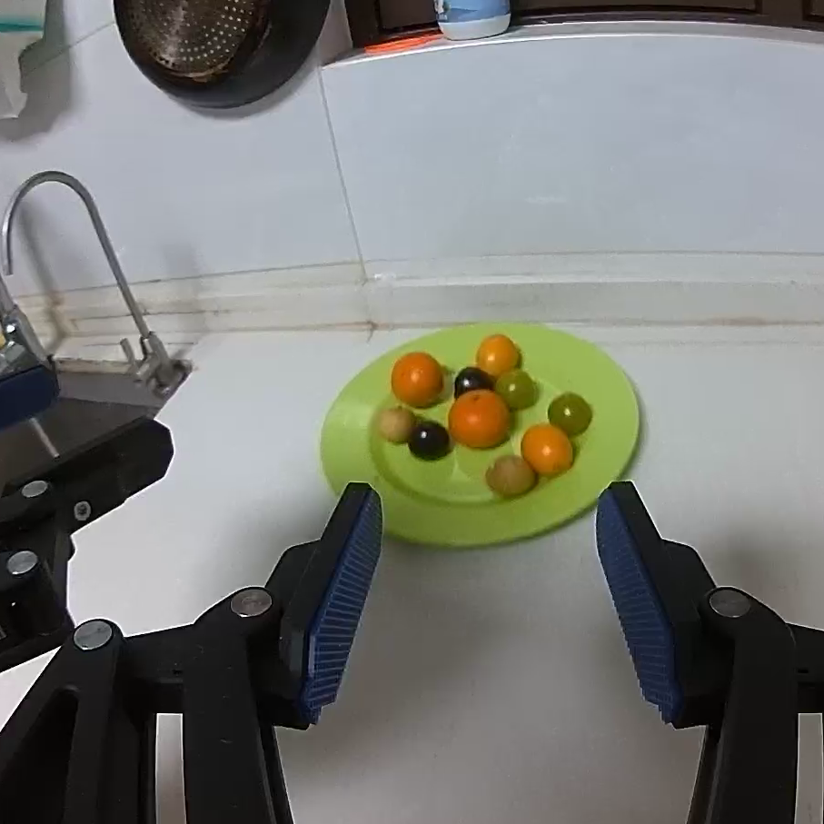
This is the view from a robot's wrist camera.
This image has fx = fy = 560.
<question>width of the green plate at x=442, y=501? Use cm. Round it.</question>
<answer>roughly 21 cm</answer>
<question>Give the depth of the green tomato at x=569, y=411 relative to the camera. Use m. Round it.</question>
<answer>roughly 0.36 m</answer>
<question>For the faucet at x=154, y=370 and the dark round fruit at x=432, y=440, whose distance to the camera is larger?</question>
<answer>the faucet</answer>
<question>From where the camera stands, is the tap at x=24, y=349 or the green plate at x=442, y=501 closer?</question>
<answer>the green plate</answer>
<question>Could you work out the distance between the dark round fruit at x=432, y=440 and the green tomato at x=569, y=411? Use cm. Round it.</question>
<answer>roughly 9 cm</answer>
